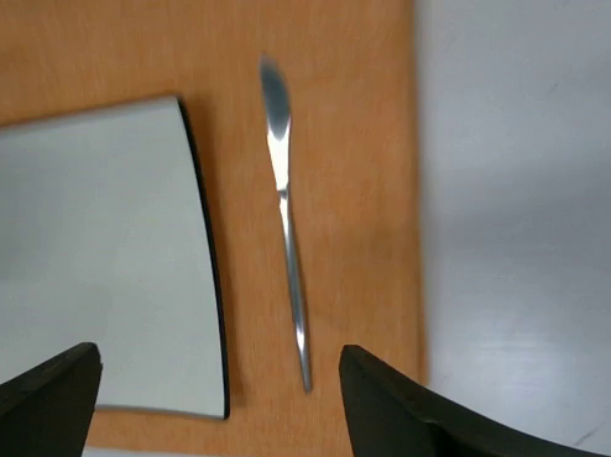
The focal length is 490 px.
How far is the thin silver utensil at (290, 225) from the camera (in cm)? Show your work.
True size ~ 21.1 cm
Edge pixels: (271, 60), (309, 390)
Size in pixels = sqrt((309 - 271)**2 + (390 - 60)**2) = 332 px
Depth = focal length * true size / size in pixels = 490 * 21.1 / 332 = 31.1 cm
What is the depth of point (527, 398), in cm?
30.2
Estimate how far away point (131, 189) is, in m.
0.32
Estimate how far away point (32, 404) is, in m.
0.10
